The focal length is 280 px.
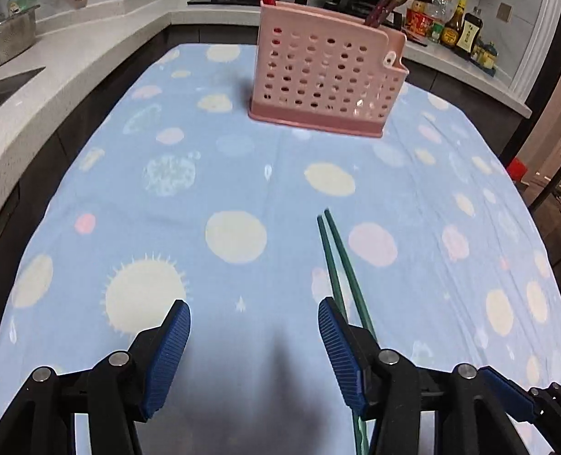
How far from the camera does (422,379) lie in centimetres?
7.2

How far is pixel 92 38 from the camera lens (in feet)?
1.21

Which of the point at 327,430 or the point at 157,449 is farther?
the point at 327,430

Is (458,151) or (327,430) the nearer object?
(327,430)

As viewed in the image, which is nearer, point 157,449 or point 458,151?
point 157,449

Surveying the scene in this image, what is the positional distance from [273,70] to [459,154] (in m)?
0.33

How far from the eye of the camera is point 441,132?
0.42m

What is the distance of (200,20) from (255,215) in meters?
0.63

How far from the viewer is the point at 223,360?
16.4cm

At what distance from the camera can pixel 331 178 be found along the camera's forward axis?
283mm

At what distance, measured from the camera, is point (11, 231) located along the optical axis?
0.589 ft

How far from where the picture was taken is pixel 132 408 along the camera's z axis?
0.187 feet

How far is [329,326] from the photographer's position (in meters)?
0.11

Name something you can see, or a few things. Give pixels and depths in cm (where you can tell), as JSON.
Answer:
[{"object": "metal colander", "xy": [0, 40]}, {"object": "green chopsticks", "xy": [331, 263], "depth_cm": 22.2}, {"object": "holder", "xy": [324, 79], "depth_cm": 28.2}]

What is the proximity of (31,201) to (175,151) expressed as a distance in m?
0.18

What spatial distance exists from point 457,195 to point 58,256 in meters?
0.44

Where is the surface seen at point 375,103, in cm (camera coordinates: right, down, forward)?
(12.1, -15.3, 31.3)

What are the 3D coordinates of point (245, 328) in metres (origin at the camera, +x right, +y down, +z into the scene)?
(-0.023, 0.068, 0.179)
